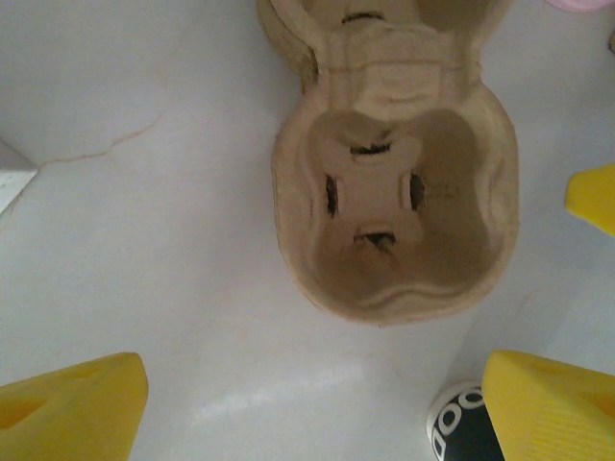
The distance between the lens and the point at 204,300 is 22.8 cm.
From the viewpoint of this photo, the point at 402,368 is 25.8 cm away.
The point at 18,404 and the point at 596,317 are 34.4 cm apart.
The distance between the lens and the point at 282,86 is 22.0 cm.
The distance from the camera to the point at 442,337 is 26.0 cm.
